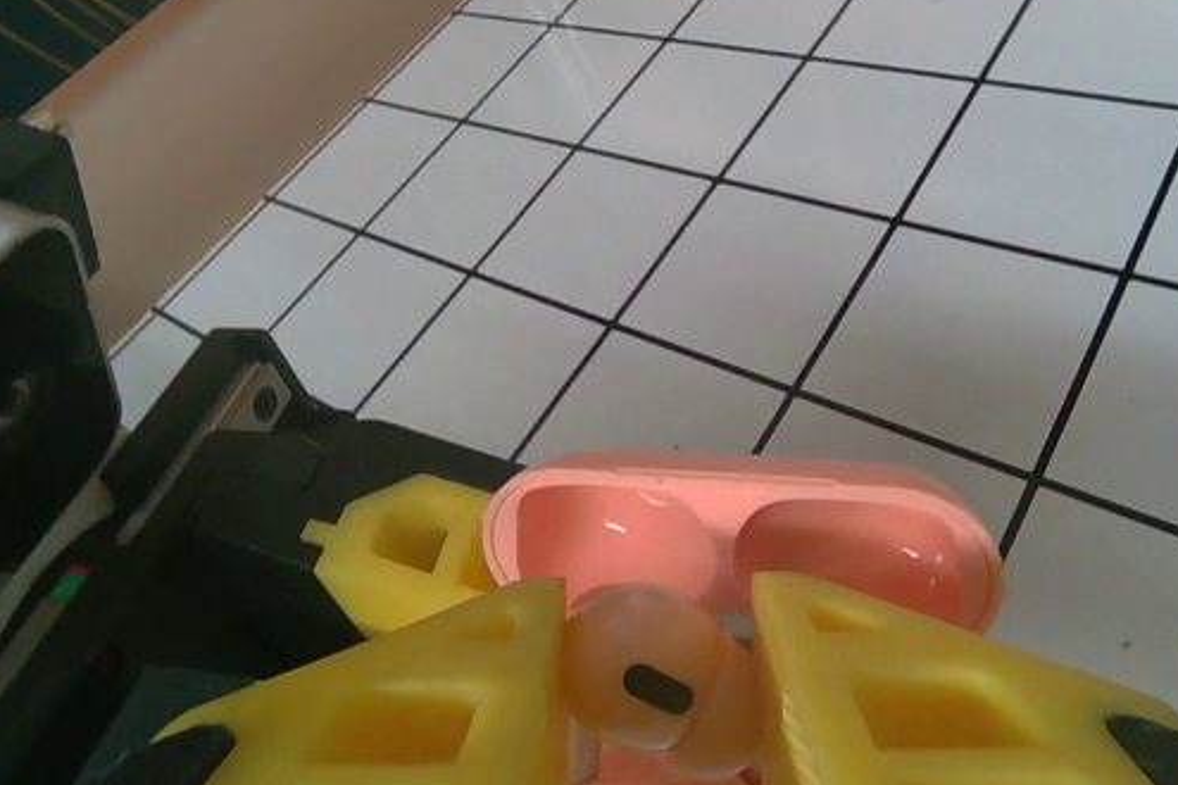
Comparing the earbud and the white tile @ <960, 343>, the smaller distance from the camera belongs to the earbud.
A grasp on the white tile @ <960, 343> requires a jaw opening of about 9.2cm.
